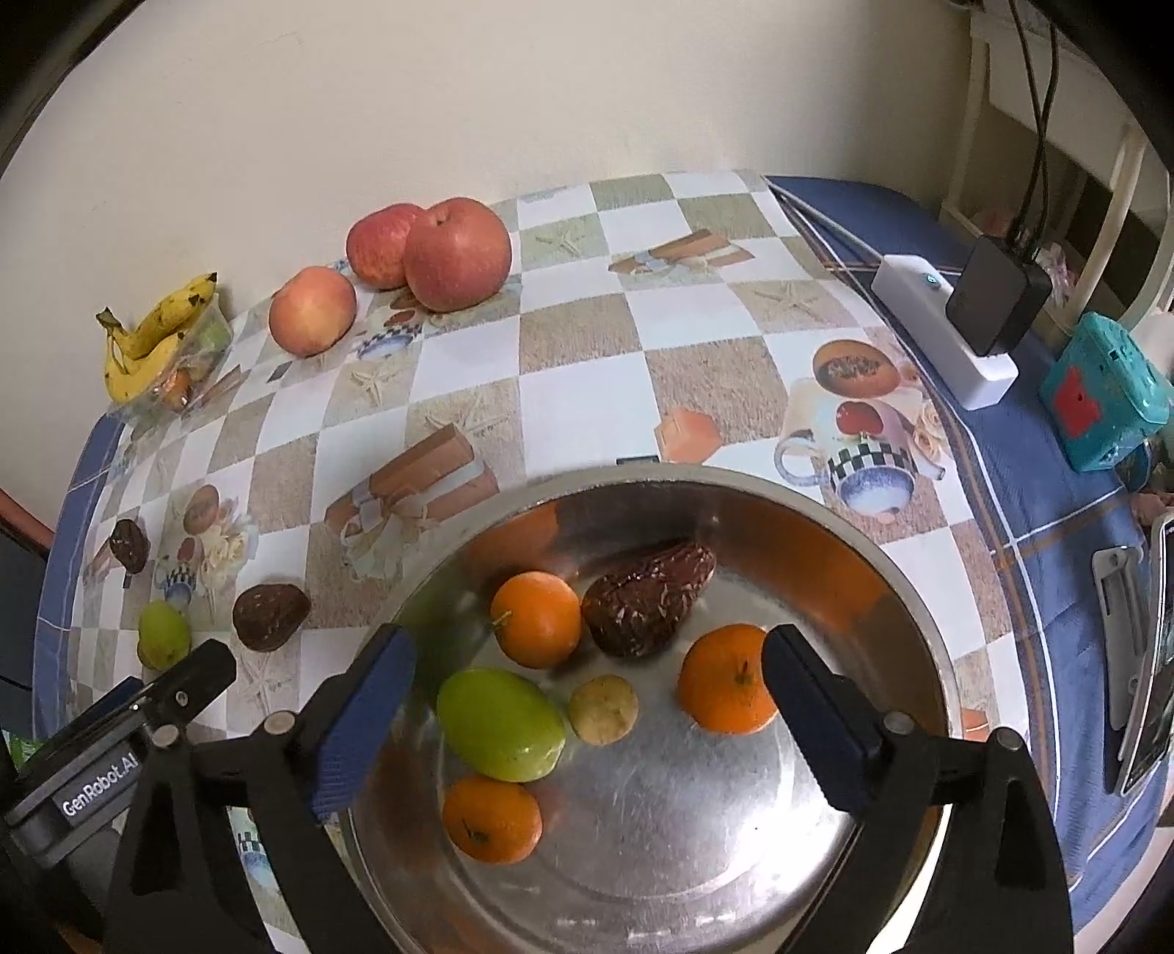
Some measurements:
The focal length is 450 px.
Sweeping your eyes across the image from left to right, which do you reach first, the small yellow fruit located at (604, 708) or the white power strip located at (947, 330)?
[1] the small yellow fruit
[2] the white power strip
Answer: 1
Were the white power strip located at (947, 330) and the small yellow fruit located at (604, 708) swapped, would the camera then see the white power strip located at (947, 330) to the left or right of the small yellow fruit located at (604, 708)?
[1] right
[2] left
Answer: 2
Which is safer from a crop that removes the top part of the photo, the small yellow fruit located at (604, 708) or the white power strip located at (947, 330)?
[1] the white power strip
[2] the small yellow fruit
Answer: 2
